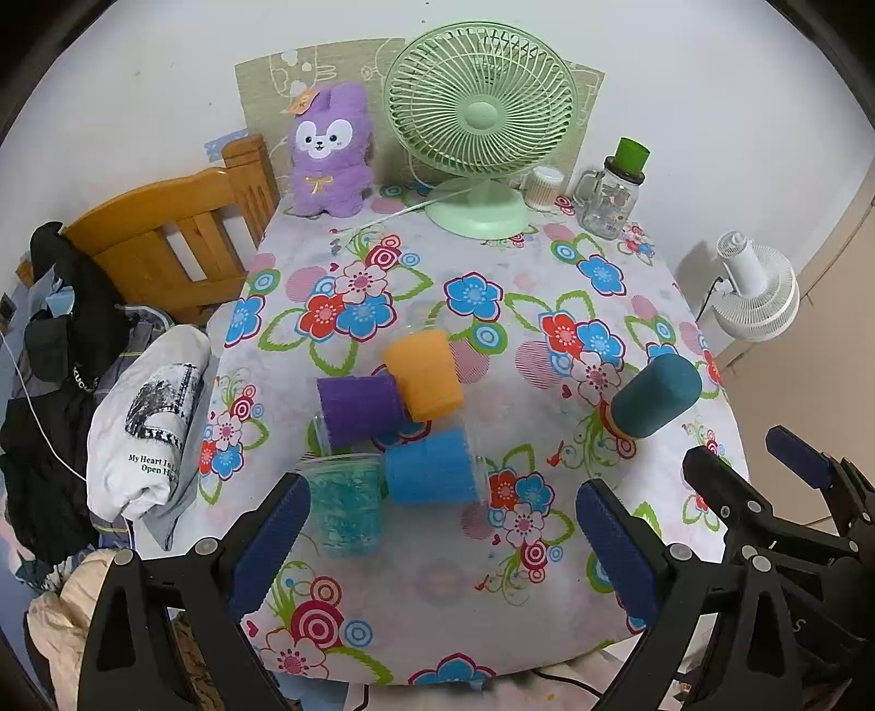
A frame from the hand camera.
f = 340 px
Q: Suppose the camera sits at the origin with axes x right, y down, z forward. Where, in millimetres, is the green desk fan?
A: (44, -269, 287)
Q: What would the coordinates of the purple plush toy be in the camera's reference frame (x right, y down, z forward), in millimetres?
A: (-164, -333, 389)
Q: If the camera's axes are x right, y down, z forward, what are the coordinates of the cotton-swab jar relative to the camera, in millimetres?
A: (173, -329, 490)
Q: With axes x right, y down, z forward, give the vector in millimetres that goes from the camera to the green lid.
A: (293, -345, 371)
